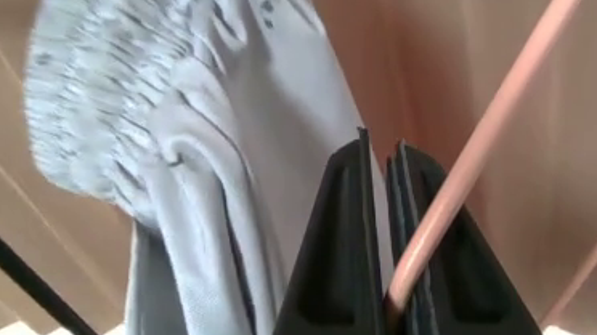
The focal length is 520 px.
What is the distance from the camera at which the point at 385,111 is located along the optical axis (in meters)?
0.625

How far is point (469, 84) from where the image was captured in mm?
583

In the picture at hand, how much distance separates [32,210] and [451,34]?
2.116 feet

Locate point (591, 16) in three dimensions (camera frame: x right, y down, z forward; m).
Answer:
(0.298, -0.153, 0.511)

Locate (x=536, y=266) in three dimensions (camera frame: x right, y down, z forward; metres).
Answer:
(0.368, 0.153, 0.771)

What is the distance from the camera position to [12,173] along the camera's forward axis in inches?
29.76

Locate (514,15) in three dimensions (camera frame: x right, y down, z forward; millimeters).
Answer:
(221, -155, 520)

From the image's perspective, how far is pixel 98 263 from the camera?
0.892 meters

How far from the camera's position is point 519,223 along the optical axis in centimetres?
71.5

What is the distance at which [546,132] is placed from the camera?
0.607m

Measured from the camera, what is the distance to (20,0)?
0.552 meters

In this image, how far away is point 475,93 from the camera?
59.2 cm

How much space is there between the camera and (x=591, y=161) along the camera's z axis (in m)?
0.625
